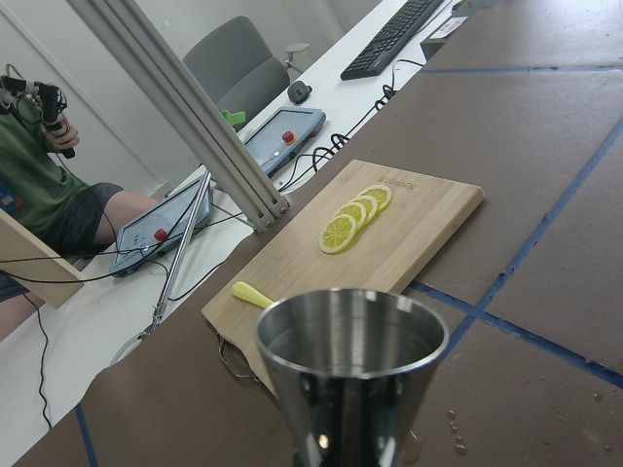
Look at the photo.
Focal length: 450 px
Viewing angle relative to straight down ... 56 degrees
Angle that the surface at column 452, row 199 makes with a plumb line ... 88 degrees
